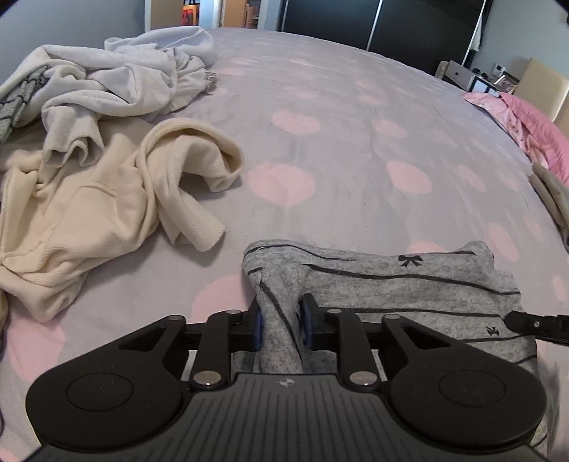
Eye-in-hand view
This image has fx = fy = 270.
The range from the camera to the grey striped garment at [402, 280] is 175 mm.
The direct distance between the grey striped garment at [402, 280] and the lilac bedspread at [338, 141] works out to 247 mm.
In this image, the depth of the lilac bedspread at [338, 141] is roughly 355 mm.
